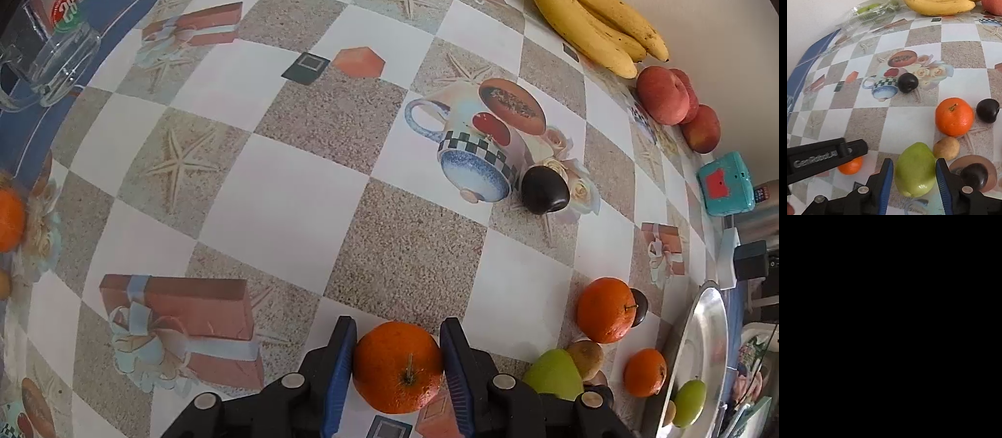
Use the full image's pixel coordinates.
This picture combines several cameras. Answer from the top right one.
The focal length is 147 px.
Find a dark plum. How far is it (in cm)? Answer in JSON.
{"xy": [976, 176], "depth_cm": 11.5}
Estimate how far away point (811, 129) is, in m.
0.24
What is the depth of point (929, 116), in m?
0.17
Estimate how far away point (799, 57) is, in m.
0.57
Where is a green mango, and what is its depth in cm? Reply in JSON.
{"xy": [915, 169], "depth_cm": 10.3}
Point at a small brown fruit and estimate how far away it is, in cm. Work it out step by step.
Pixel: (946, 148)
Edge pixels: (934, 144), (959, 151)
Apparent size = √((959 − 934)² + (151 − 144)²) = 26 px
Real size ≈ 2.5 cm
Depth = focal length × real size / apparent size = 147 × 2.5 / 26 = 14.1 cm
